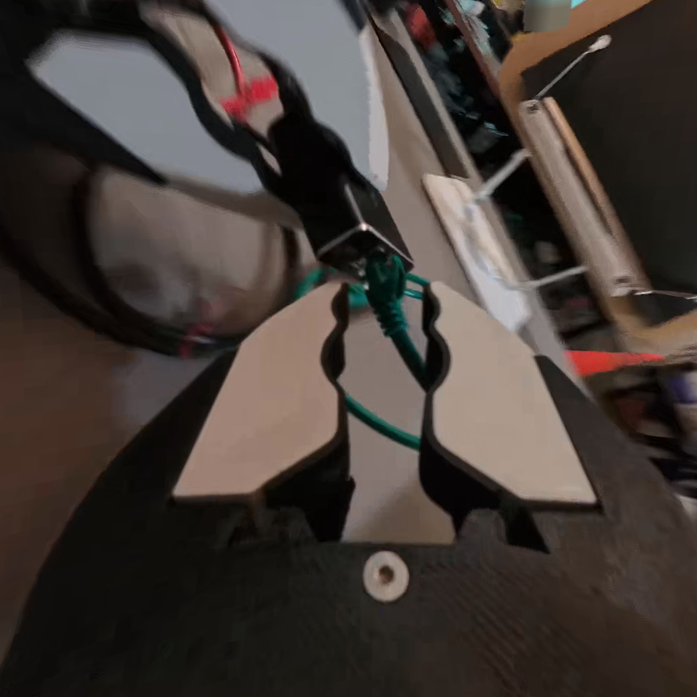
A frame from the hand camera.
When you look at this photo, can you tell me which of the two, the spot at 13,15 or the spot at 396,221, is positioned farther away from the camera that took it? Tell me briefly.
The spot at 396,221 sits farther back.

What depth does the camera see the spot at 644,493 at? Tell me briefly.
It's 6.3 centimetres away.

Farther one, the spot at 407,129 or the green plug located at 385,286? Tell me briefly.
The spot at 407,129 is more distant.

By what amount is the spot at 30,483 deeper than the spot at 313,399? Tell me briefly.
About 4.8 centimetres.

What's the additional depth of the switch located at 350,225 compared with the spot at 584,417? Tell me briefly.
by 4.3 centimetres

How far does the switch located at 350,225 sit from the spot at 407,129? Tell me briefly.
Approximately 44.1 centimetres.

How far is it from the spot at 13,15 over to the green plug located at 385,286? Tell me briefly.
approx 10.8 centimetres

